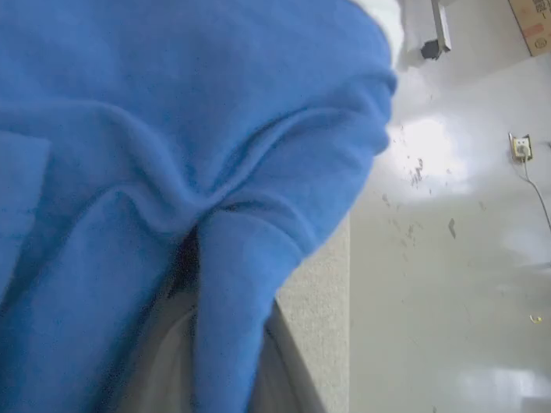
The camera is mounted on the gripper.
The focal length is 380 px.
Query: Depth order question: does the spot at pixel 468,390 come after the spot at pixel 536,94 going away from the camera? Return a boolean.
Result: false
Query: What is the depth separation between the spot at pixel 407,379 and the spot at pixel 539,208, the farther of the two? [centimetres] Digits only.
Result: 79
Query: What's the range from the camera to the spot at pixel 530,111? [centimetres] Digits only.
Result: 192
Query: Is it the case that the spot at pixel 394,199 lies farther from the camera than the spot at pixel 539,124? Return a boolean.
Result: false
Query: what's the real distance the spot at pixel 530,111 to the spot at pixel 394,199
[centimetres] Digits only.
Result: 124
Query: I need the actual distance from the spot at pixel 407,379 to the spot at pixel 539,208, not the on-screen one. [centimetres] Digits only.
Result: 116
